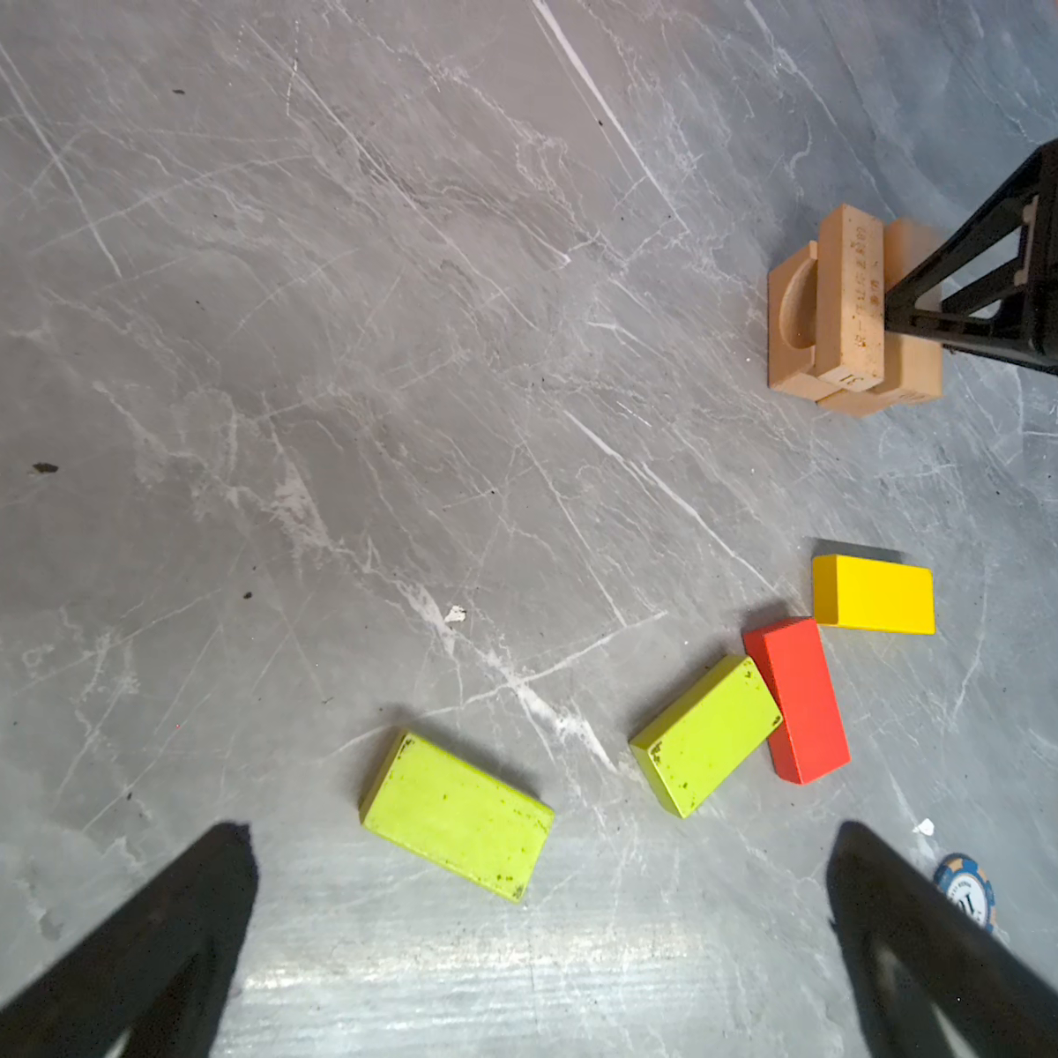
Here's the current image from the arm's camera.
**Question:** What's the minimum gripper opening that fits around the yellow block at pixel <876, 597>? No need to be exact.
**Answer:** 3 centimetres

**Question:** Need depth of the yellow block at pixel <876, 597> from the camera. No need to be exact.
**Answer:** 28 centimetres

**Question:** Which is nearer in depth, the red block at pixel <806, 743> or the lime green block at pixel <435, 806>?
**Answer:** the lime green block

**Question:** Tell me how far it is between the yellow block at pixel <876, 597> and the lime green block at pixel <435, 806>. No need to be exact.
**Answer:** 21 centimetres

